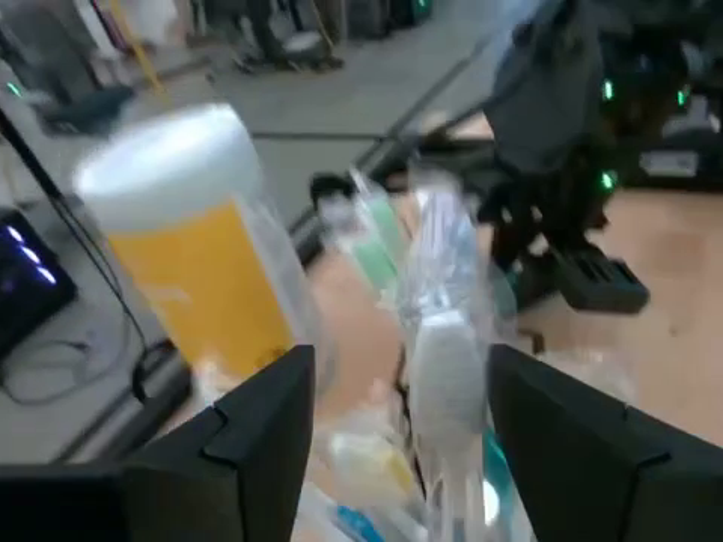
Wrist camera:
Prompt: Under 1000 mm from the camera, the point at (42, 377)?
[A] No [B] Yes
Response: [A]

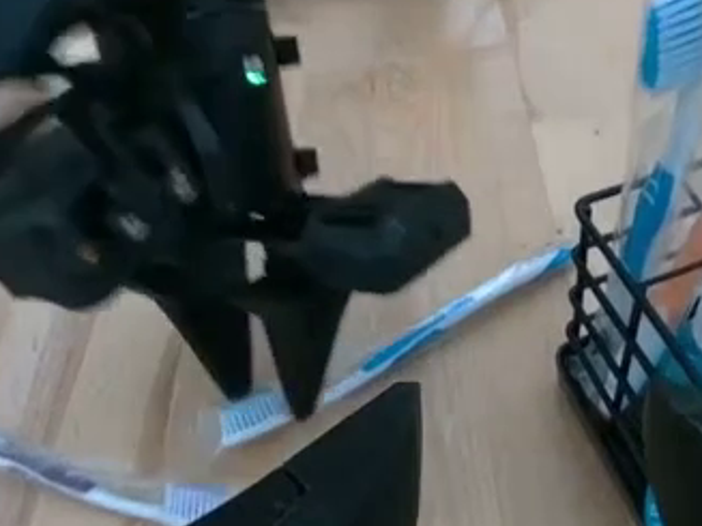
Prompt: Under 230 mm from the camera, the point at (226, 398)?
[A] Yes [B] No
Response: [B]

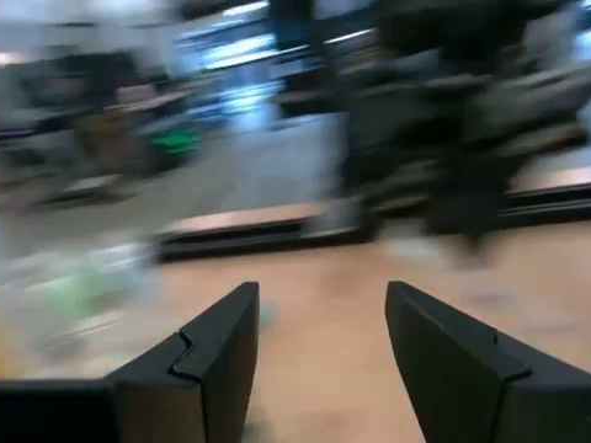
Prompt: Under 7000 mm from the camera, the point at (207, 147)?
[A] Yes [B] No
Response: [A]

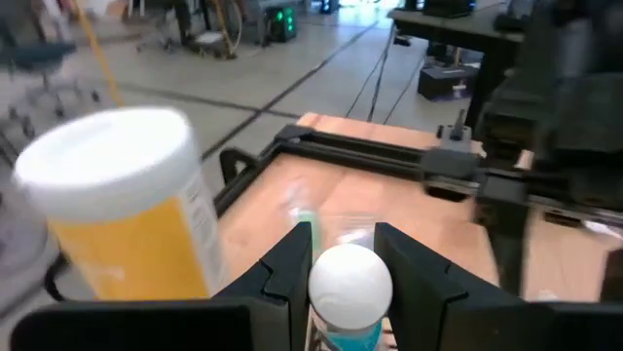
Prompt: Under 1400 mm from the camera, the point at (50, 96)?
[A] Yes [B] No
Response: [B]

